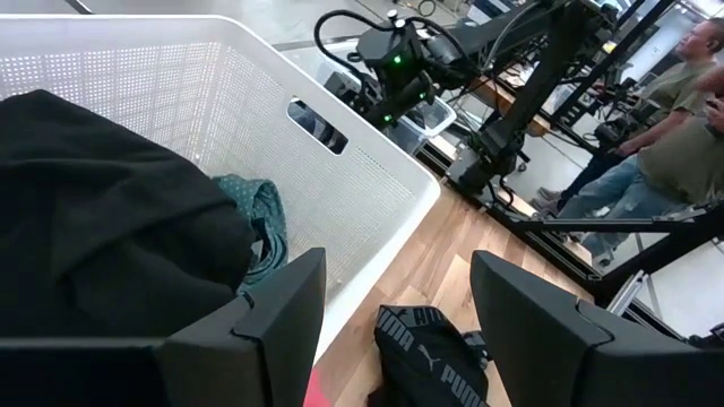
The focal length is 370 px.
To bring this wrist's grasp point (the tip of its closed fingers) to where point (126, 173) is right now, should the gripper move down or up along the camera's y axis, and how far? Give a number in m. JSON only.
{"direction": "up", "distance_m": 0.040}

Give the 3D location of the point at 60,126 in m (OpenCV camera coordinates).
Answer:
(-0.200, -0.053, 0.238)

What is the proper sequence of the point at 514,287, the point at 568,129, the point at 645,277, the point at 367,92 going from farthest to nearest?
the point at 568,129 → the point at 645,277 → the point at 367,92 → the point at 514,287

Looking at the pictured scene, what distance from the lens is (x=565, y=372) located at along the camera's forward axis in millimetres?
63

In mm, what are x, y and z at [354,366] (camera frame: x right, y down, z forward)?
(-11, 190, 434)

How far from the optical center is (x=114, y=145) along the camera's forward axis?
0.817ft

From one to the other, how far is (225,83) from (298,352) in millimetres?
415

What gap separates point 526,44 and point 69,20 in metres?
0.56

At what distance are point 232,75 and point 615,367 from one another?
0.45 m

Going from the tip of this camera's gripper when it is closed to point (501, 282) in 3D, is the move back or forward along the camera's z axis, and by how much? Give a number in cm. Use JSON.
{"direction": "back", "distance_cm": 2.6}

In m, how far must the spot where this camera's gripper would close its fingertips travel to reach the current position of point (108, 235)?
0.18

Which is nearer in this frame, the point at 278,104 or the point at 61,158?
the point at 61,158

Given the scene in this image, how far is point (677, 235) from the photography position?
676 mm

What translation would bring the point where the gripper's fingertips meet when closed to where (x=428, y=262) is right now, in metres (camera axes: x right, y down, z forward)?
(0.099, 0.076, 0.514)

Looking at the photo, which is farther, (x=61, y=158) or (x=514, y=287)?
(x=61, y=158)

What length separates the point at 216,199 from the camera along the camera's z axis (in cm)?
27.0

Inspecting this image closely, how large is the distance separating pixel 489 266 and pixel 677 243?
81.4 cm

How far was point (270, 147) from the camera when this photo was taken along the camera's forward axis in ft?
1.42

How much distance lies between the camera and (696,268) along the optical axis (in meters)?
3.94

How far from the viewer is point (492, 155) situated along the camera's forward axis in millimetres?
765

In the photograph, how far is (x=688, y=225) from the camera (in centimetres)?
66.0

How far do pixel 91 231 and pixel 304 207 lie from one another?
0.25m

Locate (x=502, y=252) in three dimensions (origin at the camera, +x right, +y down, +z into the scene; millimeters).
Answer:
(286, 94, 753)

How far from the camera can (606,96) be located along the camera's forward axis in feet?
6.37

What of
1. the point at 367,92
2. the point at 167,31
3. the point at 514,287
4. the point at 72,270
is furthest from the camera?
the point at 367,92

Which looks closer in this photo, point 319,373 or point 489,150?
point 319,373

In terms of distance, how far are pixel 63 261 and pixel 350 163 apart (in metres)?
0.26
